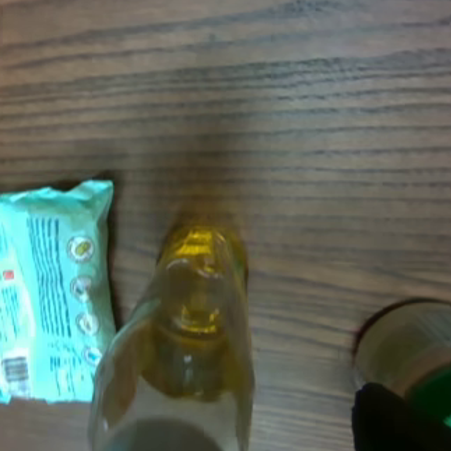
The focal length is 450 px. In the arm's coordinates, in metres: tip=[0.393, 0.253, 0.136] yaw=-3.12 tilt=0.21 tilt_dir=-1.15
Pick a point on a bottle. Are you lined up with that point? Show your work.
Bottle: at (173, 383)
Spot straight below the gripper: (177, 400)
Offset right in the picture ≈ -0.001 m
Offset up in the picture ≈ -0.001 m
Picture right, in the arm's axes = (cos(yaw), sin(yaw)) = (cos(-3.12), sin(-3.12)) = (-1.000, -0.022)
Picture up, in the arm's axes = (-sin(yaw), cos(yaw)) = (0.022, -1.000)
Move = offset right * picture right + offset up * picture up = -0.001 * (-1.000, -0.022) + (-0.001) * (0.022, -1.000) = (0.001, 0.001) m
Goal = tip + move = (0.393, 0.253) + (0.001, 0.001) = (0.394, 0.254) m
Length of the move = sqrt(0.001^2 + 0.001^2) = 0.001 m
Lined up (within 0.02 m)? 0.001 < 0.02, so yes
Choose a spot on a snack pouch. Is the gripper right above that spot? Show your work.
Snack pouch: at (34, 233)
Spot straight below the gripper: (177, 400)
Offset right in the picture ≈ -0.077 m
Offset up in the picture ≈ 0.010 m
Picture right, in the arm's axes = (cos(yaw), sin(yaw)) = (cos(-3.12), sin(-3.12)) = (-1.000, -0.022)
Picture up, in the arm's axes = (-sin(yaw), cos(yaw)) = (0.022, -1.000)
Move = offset right * picture right + offset up * picture up = -0.077 * (-1.000, -0.022) + 0.010 * (0.022, -1.000) = (0.077, -0.008) m
Goal = tip + move = (0.393, 0.253) + (0.077, -0.008) = (0.470, 0.245) m
Length of the move = sqrt(0.077^2 + (-0.008)^2) = 0.077 m
Lined up (within 0.02 m)? 0.077 >= 0.02, so no
